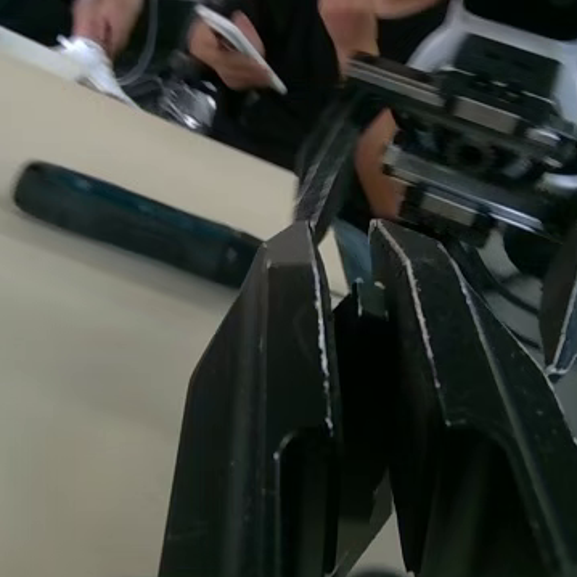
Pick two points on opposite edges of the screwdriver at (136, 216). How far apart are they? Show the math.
Real span ≈ 3.6 cm
Endpoints: (125, 250), (143, 197)
Apparent span = √((143 - 125)² + (250 - 197)²) = 56 px
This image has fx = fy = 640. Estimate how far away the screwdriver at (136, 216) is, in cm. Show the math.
Distance = focal length × real span / apparent span = 640 × 3.6 / 56 = 41.1 cm
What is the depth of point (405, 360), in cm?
6.6
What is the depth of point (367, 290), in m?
0.076
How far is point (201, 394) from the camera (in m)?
0.066
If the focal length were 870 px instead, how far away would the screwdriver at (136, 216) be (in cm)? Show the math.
Distance = focal length × real span / apparent span = 870 × 3.6 / 56 = 55.9 cm
